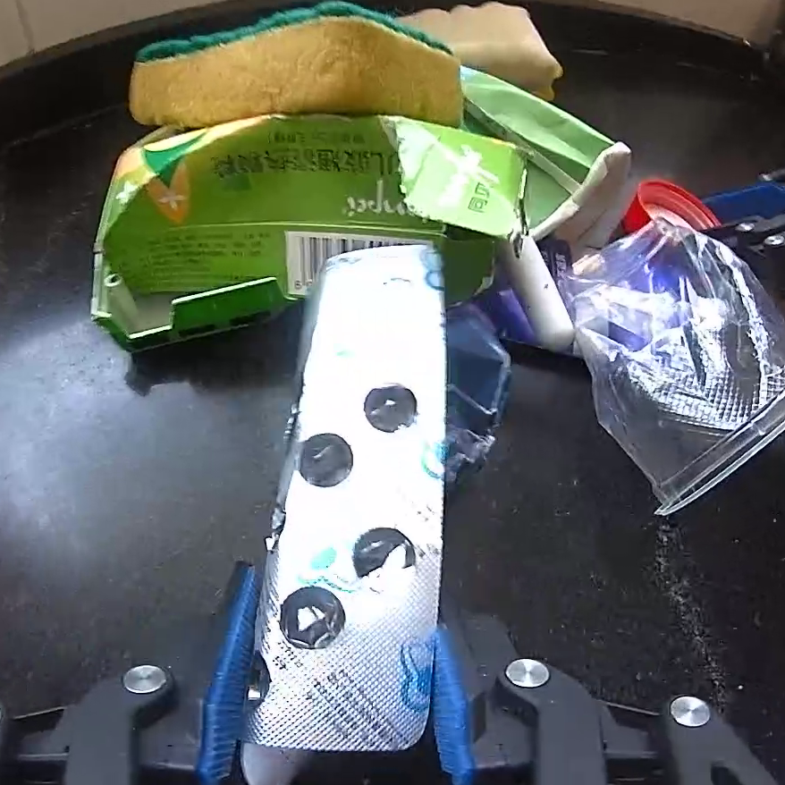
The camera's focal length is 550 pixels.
Input: Quick one: is the silver blister pack under 0.07 m wide? Return a boolean.
Output: true
Input: From the camera, how far is the yellow sponge at x=333, y=56, in metres?
Output: 0.102
Input: please estimate depth for the silver blister pack
Answer in metres.
Output: 0.096
